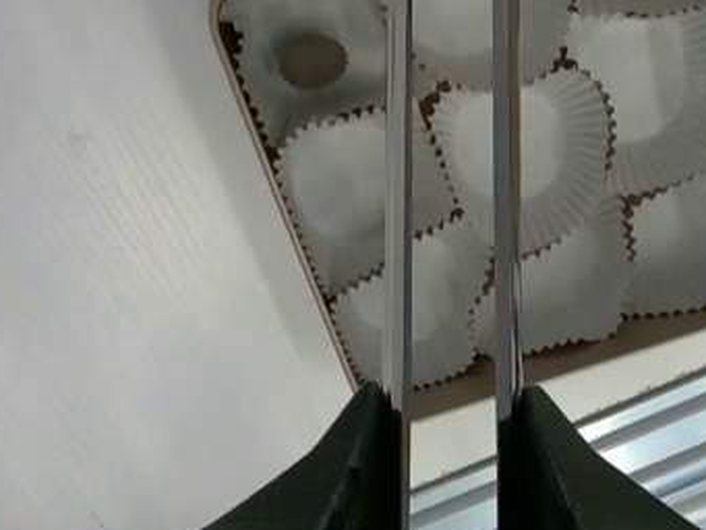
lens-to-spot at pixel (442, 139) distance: 12.5 in
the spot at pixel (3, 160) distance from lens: 13.6 in
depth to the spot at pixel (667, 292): 13.5 in
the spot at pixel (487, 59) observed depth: 12.8 in
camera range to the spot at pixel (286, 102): 12.5 in
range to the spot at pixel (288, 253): 14.3 in
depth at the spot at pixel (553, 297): 13.6 in
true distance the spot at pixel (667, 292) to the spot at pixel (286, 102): 7.1 in
